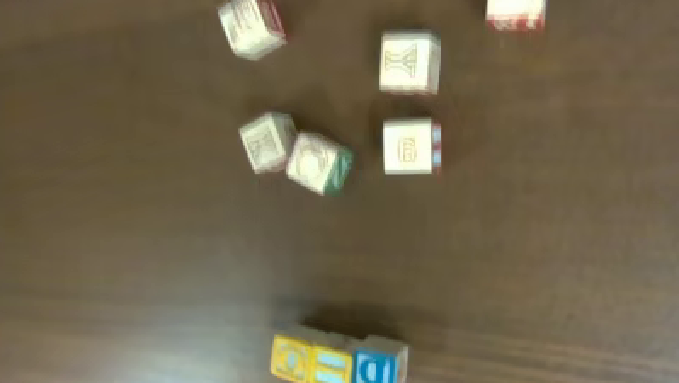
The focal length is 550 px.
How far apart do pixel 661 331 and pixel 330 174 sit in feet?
0.723

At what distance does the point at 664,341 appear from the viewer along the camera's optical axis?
0.322 meters

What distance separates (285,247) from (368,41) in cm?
16.1

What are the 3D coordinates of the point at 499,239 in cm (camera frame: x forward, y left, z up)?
(35.6, -10.2, -3.1)

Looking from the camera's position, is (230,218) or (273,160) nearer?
(273,160)

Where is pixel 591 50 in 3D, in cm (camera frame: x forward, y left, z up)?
(32.9, -14.7, 8.2)

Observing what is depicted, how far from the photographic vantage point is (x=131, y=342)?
487 mm

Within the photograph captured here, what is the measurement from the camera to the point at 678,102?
31.3 cm

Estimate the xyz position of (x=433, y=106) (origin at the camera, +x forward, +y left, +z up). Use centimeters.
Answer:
(36.7, -6.1, 5.6)

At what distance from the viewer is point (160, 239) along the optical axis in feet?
1.529

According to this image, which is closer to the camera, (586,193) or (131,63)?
(586,193)

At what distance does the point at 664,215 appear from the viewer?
31.8 centimetres

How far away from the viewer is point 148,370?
1.581ft

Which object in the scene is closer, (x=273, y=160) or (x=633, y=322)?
(x=633, y=322)

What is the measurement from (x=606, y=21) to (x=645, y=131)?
6.8 centimetres

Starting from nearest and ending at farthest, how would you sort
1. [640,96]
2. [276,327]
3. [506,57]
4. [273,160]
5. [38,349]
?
[640,96] < [506,57] < [273,160] < [276,327] < [38,349]

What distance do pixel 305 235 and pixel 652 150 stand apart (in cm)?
23.1

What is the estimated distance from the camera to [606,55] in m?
0.326

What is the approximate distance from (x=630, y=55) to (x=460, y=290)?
0.569 feet

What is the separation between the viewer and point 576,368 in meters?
0.342

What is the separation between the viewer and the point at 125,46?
0.467 m

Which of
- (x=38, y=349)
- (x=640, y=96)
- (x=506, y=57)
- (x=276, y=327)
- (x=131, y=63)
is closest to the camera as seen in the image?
(x=640, y=96)

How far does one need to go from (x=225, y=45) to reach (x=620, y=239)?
0.307m
